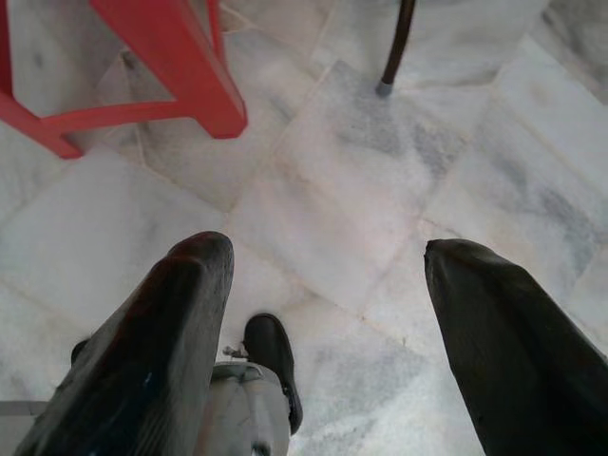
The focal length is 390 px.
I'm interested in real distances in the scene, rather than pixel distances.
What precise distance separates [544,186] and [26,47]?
95.1 cm

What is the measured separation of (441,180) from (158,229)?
0.50m

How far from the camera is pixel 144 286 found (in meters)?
0.07

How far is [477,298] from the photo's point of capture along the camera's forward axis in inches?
2.90

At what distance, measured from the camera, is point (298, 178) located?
2.170 ft

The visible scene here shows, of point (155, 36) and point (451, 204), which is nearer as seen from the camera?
point (155, 36)

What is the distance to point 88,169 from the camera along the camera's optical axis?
663mm

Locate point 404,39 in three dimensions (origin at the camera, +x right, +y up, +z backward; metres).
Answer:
(0.154, 0.277, -0.572)

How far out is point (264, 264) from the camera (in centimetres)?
65.0

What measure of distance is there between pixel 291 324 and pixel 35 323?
43.6cm

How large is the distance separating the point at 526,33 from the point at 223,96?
56.6 centimetres

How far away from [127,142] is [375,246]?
46.7cm

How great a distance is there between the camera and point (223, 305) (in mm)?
97

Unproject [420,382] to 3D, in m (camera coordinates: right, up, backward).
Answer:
(0.198, -0.266, -0.633)

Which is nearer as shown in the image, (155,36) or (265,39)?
(155,36)

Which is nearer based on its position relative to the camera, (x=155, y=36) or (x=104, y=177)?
(x=155, y=36)

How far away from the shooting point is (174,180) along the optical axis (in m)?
0.66

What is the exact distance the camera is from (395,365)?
63.6 centimetres

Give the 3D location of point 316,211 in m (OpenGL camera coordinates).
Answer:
(0.025, 0.020, -0.657)

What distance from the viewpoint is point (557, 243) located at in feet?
2.17

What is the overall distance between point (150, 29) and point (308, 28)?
15.11 inches
